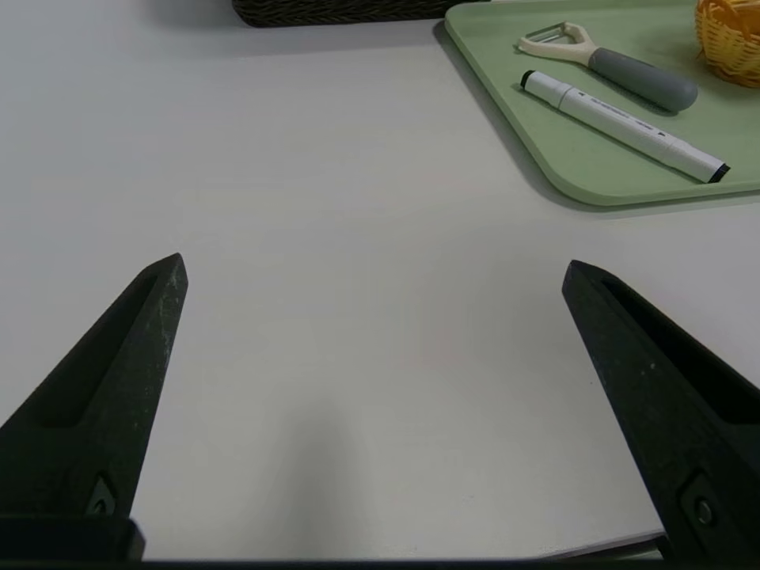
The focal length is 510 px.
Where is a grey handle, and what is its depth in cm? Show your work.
Location: (660, 85)
Edges: (590, 59), (694, 101)
Size in the image = √((694 − 590)² + (101 − 59)²) = 112 px
True size ≈ 8.3 cm
Distance = focal length × true size ÷ size in the image = 510 × 8.3 ÷ 112 = 37.8 cm
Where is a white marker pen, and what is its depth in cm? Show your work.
Location: (597, 113)
Edges: (522, 77), (722, 176)
Size in the image = √((722 − 522)² + (176 − 77)²) = 223 px
True size ≈ 14.7 cm
Distance = focal length × true size ÷ size in the image = 510 × 14.7 ÷ 223 = 33.6 cm
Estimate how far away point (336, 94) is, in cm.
38.1
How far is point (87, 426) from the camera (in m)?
0.074
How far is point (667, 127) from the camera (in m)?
0.361
